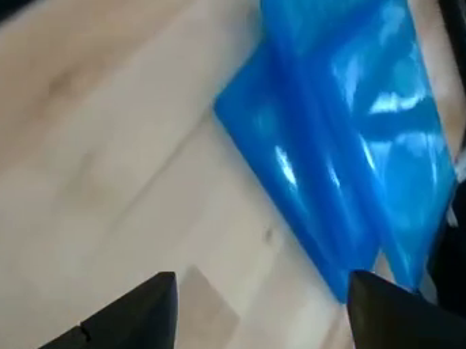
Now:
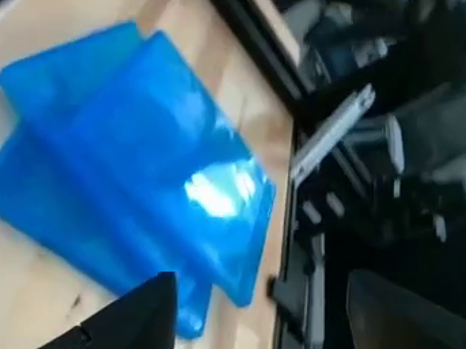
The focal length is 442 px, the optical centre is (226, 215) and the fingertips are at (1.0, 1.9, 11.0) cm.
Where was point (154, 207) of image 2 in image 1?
[354, 160]
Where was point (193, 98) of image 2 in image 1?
[411, 61]
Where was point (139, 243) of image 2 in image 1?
[333, 192]
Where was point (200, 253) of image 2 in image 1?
[384, 217]
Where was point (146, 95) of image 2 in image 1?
[375, 47]
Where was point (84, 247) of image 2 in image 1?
[288, 181]
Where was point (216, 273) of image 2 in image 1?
[391, 243]
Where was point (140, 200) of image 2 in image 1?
[344, 149]
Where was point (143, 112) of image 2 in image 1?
[368, 63]
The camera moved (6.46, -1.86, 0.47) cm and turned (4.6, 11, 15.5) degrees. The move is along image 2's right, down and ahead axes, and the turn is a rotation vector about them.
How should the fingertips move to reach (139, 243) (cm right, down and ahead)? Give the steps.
Same point in image 1: (333, 192)
Lens distortion: small
Corrected for the turn = (333, 192) rotated by (-4.6, -11, -15.5) degrees = (242, 212)
Disparity in x = 242 - 139 = 103 px
Pixels from centre = 242 - 226 = 16 px
Depth = (focal length * move right - pixels from centre * move ahead) / disparity = (442 * 6.46 - 16 * 0.47) / 103 = (2855.32 - 7.52) / 103 = 2847.8 / 103 = 27.6 cm
Right of the camera = (x - centre x) * depth / focal length = (139 - 226) * 27.6 / 442 = -5.4 cm
Down from the camera = (y - centre y) * depth / focal length = (243 - 215) * 27.6 / 442 = 1.7 cm
From the fingertips = (right, down, depth) - fingertips = (-5.4, 1.7, 27.6) - (1.0, 1.9, 11.0) = (-6.4, -0.2, 16.6) cm
Between the fingers? no
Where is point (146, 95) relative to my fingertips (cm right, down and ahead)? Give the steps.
Same point in image 1: (375, 47)
Lens distortion: small
Corrected for the turn = (375, 47) rotated by (-4.6, -11, -15.5) degrees = (242, 71)
Disparity in x = 242 - 146 = 96 px
Pixels from centre = 242 - 226 = 16 px
Depth = (focal length * move right - pixels from centre * move ahead) / disparity = (442 * 6.46 - 16 * 0.47) / 96 = (2855.32 - 7.52) / 96 = 2847.8 / 96 = 29.7 cm
Right of the camera = (x - centre x) * depth / focal length = (146 - 226) * 29.7 / 442 = -5.4 cm
Down from the camera = (y - centre y) * depth / focal length = (95 - 215) * 29.7 / 442 = -8.1 cm
From the fingertips = (right, down, depth) - fingertips = (-5.4, -8.1, 29.7) - (1.0, 1.9, 11.0) = (-6.4, -10.0, 18.7) cm
Between the fingers? no
